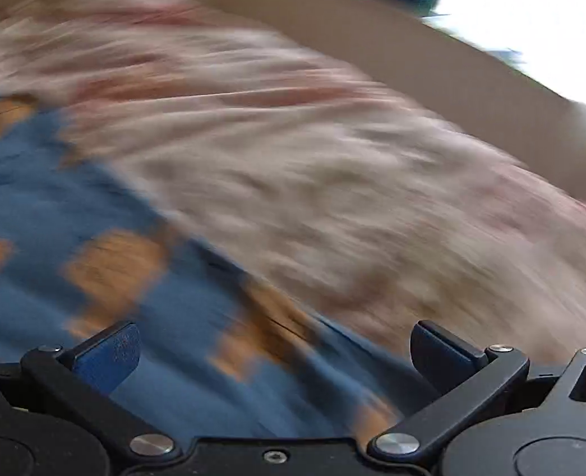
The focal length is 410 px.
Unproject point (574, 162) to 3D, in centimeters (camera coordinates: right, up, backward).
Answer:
(104.1, 26.5, -127.6)

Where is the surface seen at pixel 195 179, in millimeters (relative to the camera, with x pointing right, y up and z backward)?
(-70, 42, -297)

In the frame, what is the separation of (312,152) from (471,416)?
30.2cm

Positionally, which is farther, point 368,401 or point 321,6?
point 321,6

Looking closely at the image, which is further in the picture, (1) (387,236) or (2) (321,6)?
(2) (321,6)

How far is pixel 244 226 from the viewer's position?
28.0 cm

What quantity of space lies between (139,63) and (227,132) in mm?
144

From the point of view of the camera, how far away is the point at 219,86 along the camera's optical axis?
1.289 ft

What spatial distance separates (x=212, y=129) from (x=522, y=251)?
0.28 meters

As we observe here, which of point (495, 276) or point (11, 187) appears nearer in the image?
point (11, 187)

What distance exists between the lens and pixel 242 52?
0.45 meters

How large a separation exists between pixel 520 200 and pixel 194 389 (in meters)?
0.35

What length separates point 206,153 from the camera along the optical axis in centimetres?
31.9

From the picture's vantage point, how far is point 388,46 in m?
1.46

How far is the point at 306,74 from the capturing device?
17.54 inches

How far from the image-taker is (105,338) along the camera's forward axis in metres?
0.10

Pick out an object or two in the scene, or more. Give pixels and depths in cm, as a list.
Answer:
- pants (7, 195): 22.7 cm

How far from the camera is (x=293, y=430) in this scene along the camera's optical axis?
0.18 meters
